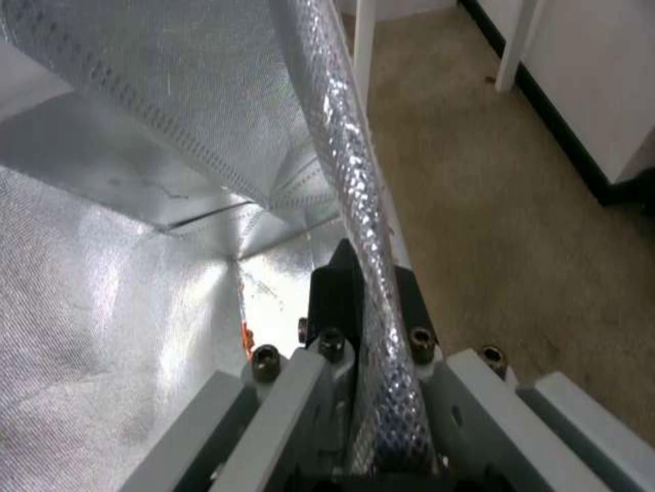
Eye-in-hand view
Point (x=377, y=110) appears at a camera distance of 112.0cm.
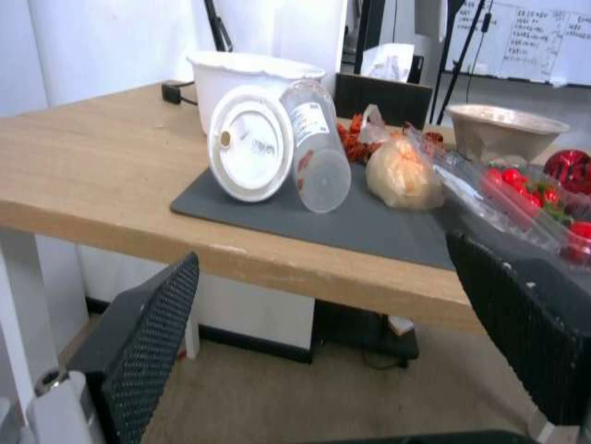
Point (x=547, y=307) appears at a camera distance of 7.1cm.
